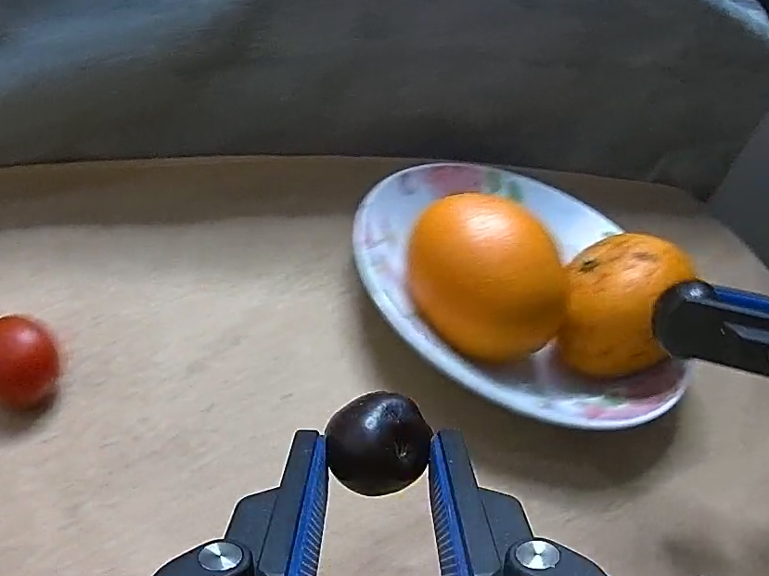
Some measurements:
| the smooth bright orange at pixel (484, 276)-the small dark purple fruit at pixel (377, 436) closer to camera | The small dark purple fruit |
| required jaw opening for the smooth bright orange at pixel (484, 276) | 6.5 centimetres |
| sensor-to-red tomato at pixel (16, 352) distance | 16.4 centimetres |
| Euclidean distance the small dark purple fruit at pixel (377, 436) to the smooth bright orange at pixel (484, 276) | 11.3 centimetres |
